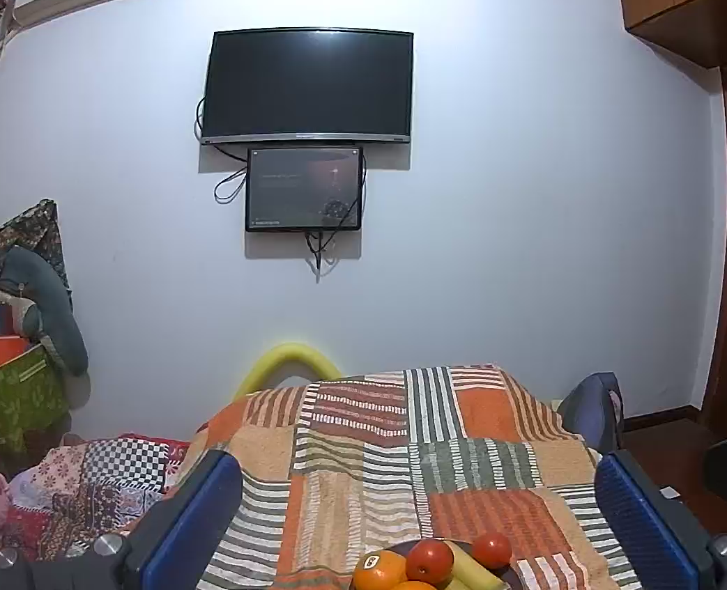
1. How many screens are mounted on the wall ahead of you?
Two screens
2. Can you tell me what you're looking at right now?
I see a plate of fruit on a patchwork cloth between my gripper fingers, with a white wall behind it and other household things around the room.
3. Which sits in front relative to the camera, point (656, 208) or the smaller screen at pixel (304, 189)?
The smaller screen at pixel (304, 189).
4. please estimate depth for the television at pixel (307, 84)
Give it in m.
1.33m.
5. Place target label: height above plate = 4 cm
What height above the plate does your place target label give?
4 cm
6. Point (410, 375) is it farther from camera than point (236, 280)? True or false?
False.
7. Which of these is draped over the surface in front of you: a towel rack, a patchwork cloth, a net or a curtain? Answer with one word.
Cloth
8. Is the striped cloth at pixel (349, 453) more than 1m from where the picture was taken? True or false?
False.
